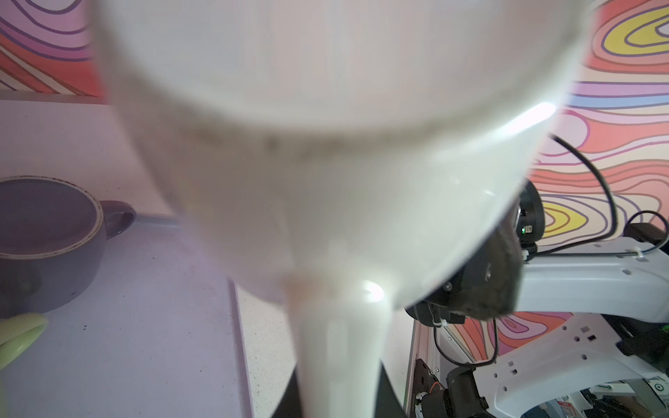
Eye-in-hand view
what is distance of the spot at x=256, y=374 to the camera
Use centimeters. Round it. 30 cm
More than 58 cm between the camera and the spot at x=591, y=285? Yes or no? no
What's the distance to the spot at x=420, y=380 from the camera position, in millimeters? 488 mm
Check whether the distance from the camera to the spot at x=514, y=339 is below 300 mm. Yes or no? no
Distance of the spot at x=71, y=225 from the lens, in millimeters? 194 mm
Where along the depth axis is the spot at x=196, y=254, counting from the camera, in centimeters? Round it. 33 cm
